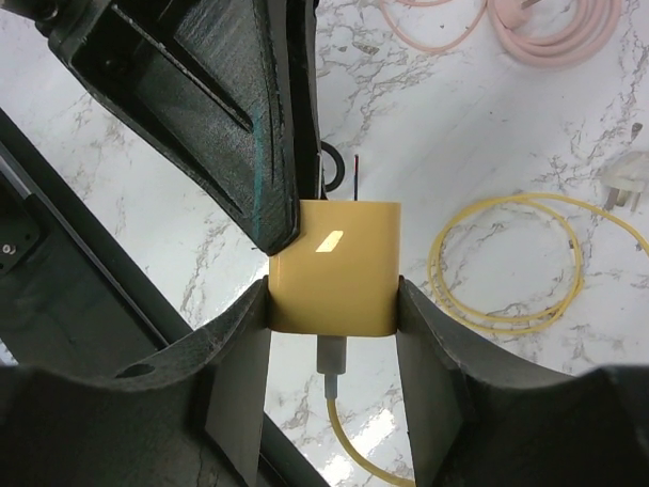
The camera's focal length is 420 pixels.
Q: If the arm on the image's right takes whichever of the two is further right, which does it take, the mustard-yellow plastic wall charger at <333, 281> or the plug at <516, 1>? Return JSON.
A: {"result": "the plug"}
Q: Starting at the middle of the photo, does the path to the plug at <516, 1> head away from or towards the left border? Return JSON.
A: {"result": "away from"}
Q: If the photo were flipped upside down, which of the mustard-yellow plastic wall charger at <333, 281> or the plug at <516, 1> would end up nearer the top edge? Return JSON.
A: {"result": "the mustard-yellow plastic wall charger"}
